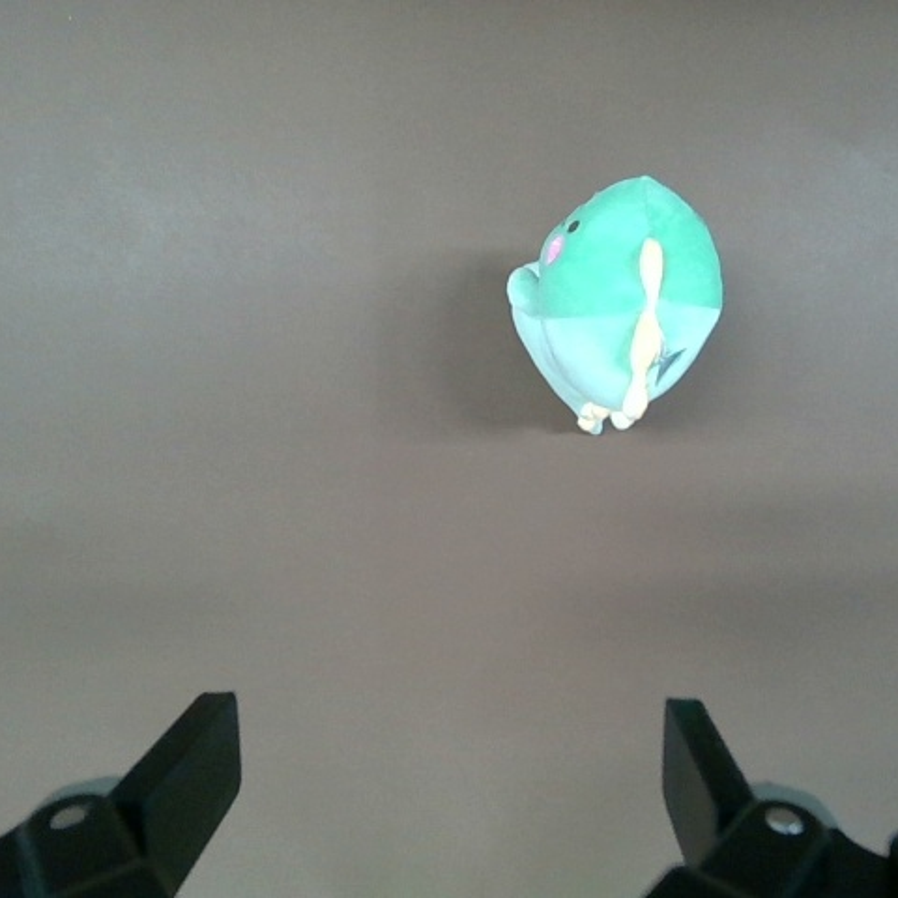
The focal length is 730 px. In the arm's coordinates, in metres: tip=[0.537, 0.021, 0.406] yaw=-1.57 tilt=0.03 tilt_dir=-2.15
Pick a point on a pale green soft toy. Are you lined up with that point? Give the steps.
Pale green soft toy: pixel (616, 304)
Spot straight below the gripper: (473, 459)
Gap right in the picture: about 0.079 m
Gap up in the picture: about 0.107 m
Picture right, in the arm's axes = (cos(yaw), sin(yaw)) = (cos(-1.57), sin(-1.57)) = (0.001, -1.000)
Picture up, in the arm's axes = (-sin(yaw), cos(yaw)) = (1.000, 0.001)
Move = gap right * picture right + gap up * picture up = 0.079 * (0.001, -1.000) + 0.107 * (1.000, 0.001) = (0.107, -0.079) m
New position = tip + move = (0.537, 0.021) + (0.107, -0.079) = (0.644, -0.058) m
Distance to move = sqrt(0.107^2 + (-0.079)^2) = 0.133 m
Lined up (within 0.02 m)? 0.133 >= 0.02, so no
